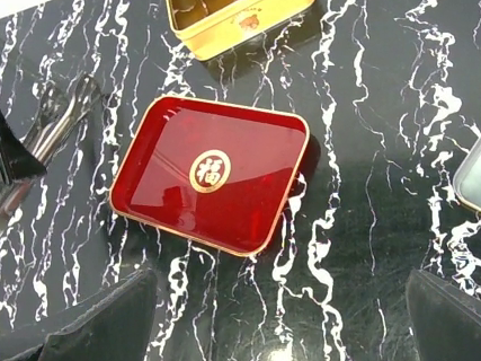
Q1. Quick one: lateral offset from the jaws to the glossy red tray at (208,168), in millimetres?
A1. Around 89 millimetres left.

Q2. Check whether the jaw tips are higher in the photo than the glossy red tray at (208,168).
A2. No.

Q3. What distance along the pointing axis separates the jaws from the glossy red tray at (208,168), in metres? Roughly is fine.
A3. About 0.32 metres along the axis.

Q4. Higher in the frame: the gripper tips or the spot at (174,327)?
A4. The gripper tips are higher in the frame.

